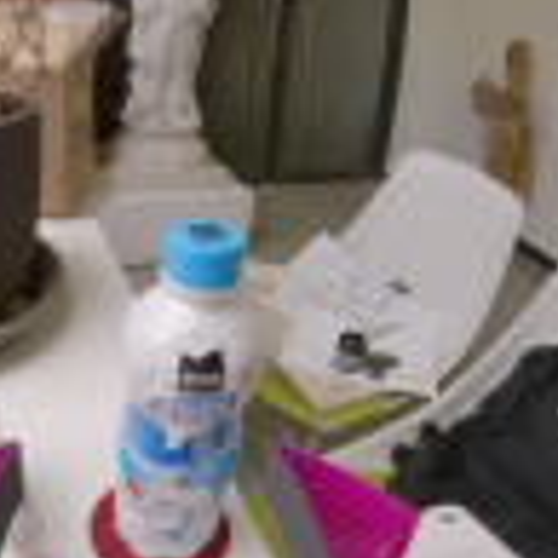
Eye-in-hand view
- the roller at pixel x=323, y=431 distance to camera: not visible
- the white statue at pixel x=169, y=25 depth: 1.86 metres
